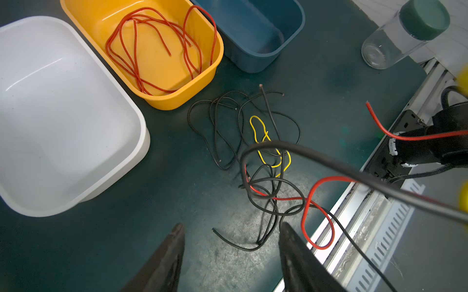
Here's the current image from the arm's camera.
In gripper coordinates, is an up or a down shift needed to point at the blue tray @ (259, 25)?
up
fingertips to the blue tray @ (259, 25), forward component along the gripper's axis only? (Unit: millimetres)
374
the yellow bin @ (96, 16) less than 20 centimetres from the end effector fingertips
No.
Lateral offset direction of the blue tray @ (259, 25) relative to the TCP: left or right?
right
